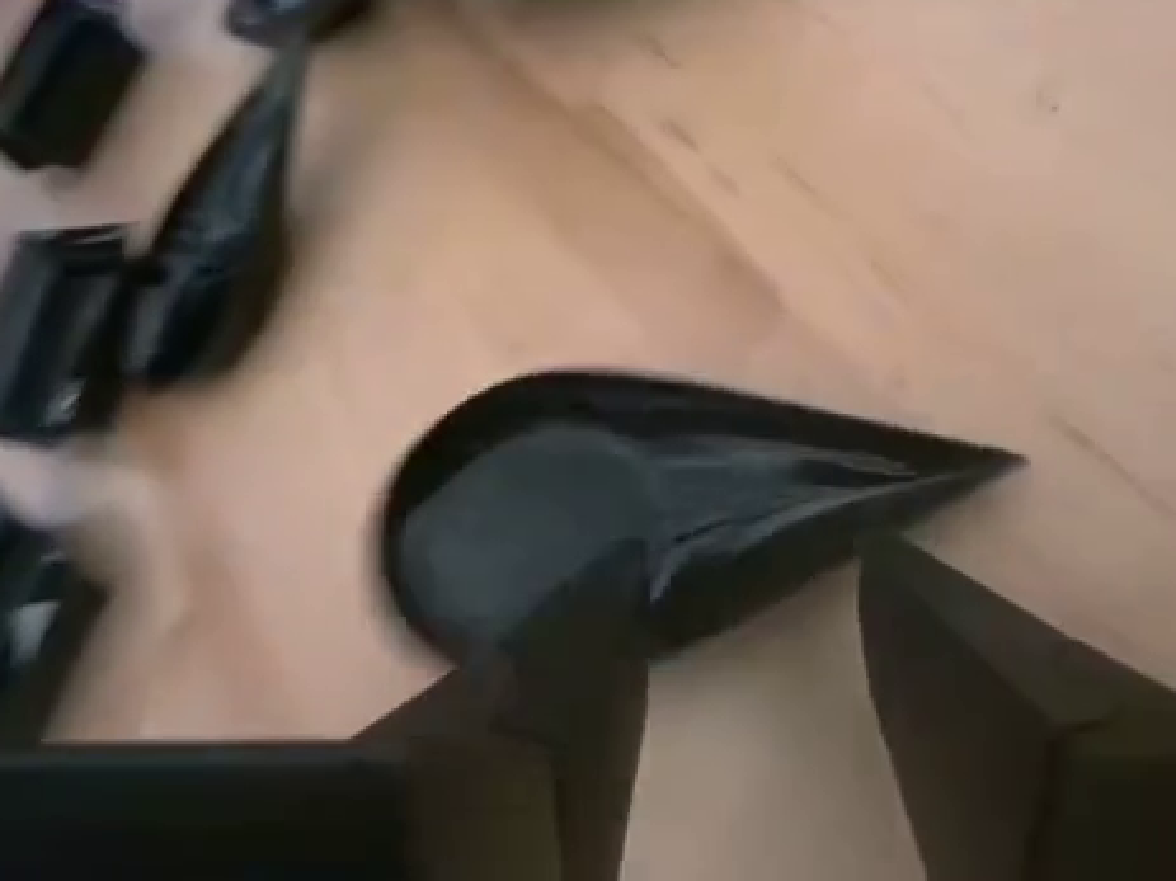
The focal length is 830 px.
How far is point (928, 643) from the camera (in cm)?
8.3
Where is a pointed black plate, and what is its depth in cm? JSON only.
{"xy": [580, 460], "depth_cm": 12.5}
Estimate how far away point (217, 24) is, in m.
0.255
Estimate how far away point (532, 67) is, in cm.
18.5
